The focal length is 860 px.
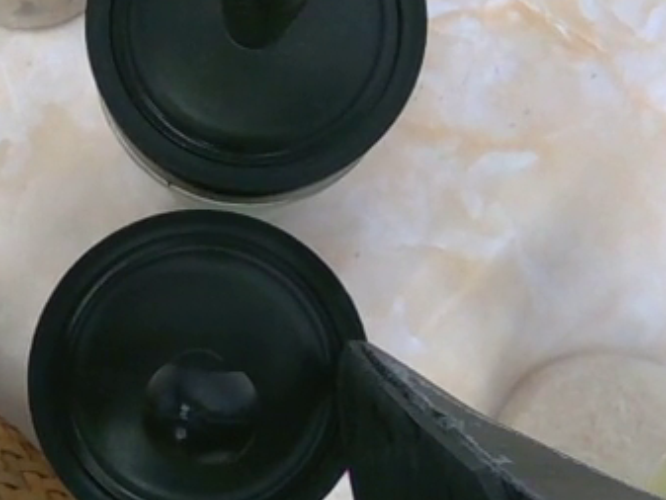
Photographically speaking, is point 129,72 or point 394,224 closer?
point 129,72

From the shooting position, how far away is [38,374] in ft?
0.475

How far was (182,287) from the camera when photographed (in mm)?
148

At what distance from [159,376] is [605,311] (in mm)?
174

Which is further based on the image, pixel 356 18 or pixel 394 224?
pixel 394 224

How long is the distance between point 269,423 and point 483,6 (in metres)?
0.174

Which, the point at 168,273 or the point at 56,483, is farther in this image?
the point at 56,483

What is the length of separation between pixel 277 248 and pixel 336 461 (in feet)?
0.127

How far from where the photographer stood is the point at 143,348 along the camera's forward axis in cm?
14.6

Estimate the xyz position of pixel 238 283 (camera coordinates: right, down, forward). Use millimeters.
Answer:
(-17, 6, 150)

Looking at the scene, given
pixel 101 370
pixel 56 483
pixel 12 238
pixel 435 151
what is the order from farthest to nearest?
pixel 435 151 → pixel 12 238 → pixel 56 483 → pixel 101 370

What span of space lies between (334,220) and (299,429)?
124 mm

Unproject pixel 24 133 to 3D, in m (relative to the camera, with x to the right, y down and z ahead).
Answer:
(-0.095, -0.036, 0.252)

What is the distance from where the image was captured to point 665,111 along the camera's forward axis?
11.14 inches

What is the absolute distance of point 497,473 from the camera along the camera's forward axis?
0.310 ft

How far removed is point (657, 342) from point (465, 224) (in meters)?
0.068

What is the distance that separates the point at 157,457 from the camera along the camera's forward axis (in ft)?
0.473

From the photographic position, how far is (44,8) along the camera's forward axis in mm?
238

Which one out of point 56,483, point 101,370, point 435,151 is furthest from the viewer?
point 435,151

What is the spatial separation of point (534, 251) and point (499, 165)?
2.8 cm

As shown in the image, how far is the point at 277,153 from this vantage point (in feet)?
0.504

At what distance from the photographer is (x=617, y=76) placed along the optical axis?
0.922 feet

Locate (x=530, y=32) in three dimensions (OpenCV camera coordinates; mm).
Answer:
(58, -66, 277)
